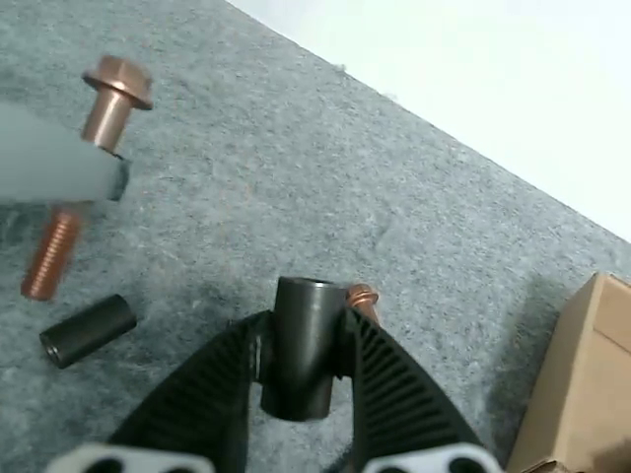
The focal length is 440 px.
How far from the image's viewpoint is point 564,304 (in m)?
0.317

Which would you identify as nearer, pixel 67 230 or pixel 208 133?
pixel 67 230

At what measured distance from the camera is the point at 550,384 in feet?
0.770

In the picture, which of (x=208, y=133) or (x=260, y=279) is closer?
(x=260, y=279)

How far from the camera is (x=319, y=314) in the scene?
0.371 ft

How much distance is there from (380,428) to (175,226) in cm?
20.0

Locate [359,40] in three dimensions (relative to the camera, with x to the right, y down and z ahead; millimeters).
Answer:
(33, -197, 448)

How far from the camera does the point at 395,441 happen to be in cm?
8.0

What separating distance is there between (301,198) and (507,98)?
0.229 meters

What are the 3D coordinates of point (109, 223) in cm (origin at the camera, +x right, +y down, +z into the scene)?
(-11.7, -0.7, 24.1)

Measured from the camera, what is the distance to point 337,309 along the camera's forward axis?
0.381ft

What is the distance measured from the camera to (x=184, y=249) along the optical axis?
245 mm

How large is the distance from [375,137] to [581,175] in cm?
19.1

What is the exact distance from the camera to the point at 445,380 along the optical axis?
0.240m

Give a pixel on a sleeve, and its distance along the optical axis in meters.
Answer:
(299, 355), 0.112 meters

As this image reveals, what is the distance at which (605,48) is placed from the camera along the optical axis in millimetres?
350

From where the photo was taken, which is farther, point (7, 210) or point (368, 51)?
point (368, 51)

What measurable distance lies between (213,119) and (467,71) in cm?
23.6
